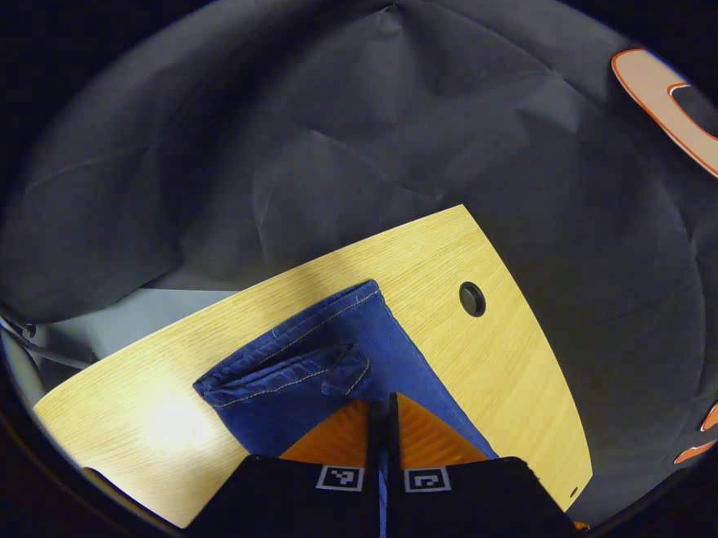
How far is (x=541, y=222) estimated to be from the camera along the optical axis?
1.133 feet

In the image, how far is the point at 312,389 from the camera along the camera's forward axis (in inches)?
7.59

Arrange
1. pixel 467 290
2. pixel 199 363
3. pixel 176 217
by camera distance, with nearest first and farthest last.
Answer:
pixel 199 363 < pixel 467 290 < pixel 176 217

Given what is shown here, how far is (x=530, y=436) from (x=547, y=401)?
3.87 inches

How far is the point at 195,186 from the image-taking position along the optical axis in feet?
1.50

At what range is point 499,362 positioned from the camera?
330 mm

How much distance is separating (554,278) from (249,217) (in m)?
0.70

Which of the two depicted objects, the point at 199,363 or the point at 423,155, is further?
the point at 423,155

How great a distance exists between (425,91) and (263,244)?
58.0 centimetres

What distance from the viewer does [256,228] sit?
655 millimetres

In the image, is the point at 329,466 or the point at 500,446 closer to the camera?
the point at 329,466

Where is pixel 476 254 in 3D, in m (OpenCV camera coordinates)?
(0.200, -0.030, 0.414)

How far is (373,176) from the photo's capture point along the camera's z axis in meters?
0.48

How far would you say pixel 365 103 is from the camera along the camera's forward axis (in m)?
0.37

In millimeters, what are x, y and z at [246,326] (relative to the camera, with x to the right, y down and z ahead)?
(-98, 55, 206)

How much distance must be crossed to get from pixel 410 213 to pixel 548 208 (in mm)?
272

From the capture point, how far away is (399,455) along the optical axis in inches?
2.76

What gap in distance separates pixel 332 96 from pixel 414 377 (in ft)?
1.66

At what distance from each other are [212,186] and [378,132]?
0.38 metres

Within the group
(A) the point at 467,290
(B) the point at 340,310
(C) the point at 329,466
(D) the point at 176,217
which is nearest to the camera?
(C) the point at 329,466

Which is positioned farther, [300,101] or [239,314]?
[300,101]

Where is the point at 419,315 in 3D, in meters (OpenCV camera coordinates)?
(0.071, 0.062, 0.300)

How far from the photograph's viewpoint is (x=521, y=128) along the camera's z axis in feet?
0.94
